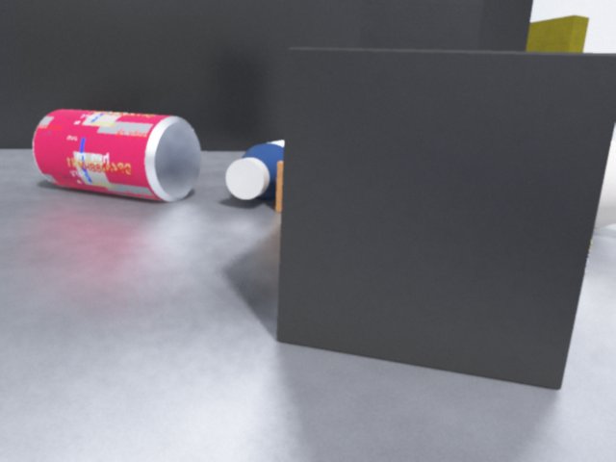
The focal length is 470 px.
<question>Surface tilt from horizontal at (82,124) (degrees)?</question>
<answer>45</answer>
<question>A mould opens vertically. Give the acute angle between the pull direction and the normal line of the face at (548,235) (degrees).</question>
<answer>90</answer>
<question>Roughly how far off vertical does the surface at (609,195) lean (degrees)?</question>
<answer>5</answer>
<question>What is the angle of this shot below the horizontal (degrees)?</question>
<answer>14</answer>
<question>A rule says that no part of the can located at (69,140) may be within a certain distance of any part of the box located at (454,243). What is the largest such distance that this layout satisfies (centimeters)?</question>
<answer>15.4</answer>
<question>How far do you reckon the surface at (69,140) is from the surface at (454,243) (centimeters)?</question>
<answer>33.1</answer>
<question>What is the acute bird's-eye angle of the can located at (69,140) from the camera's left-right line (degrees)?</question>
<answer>22</answer>
